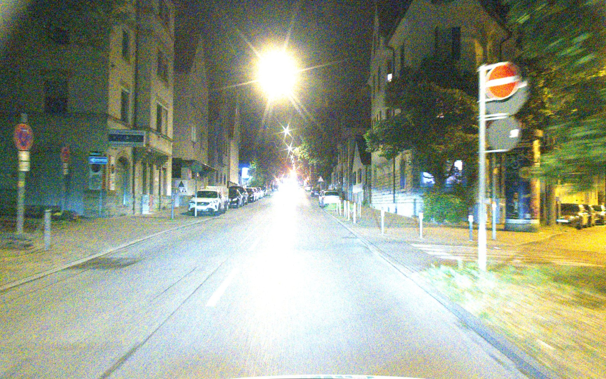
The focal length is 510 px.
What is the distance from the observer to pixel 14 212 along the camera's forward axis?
23.0 m

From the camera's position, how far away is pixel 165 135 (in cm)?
3040

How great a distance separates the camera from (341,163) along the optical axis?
240ft

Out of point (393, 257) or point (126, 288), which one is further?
point (393, 257)

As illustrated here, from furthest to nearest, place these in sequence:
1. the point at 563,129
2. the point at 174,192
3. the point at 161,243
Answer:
1. the point at 174,192
2. the point at 161,243
3. the point at 563,129

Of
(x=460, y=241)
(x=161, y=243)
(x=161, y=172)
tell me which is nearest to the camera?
(x=161, y=243)

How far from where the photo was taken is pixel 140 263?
10.9m

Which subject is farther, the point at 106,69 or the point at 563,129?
the point at 106,69

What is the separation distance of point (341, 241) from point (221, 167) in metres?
42.2

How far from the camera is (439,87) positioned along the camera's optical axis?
22598 mm

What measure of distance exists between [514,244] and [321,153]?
4821cm

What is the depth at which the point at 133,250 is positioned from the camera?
1306cm

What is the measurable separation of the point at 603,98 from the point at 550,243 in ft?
44.8

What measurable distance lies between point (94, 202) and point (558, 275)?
1987 cm

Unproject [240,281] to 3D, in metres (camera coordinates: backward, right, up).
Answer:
(-8.69, -1.15, -1.54)

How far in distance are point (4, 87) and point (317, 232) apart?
52.3 feet

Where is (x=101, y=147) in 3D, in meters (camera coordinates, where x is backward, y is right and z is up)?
(-23.10, -9.37, 1.70)

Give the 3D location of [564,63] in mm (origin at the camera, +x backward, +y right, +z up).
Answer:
(-5518, 2776, 1266)

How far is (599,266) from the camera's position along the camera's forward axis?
11582 mm

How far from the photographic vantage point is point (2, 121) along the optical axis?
912 inches

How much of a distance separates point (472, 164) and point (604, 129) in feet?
58.5

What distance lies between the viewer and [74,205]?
2324 cm

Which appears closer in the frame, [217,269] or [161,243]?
[217,269]
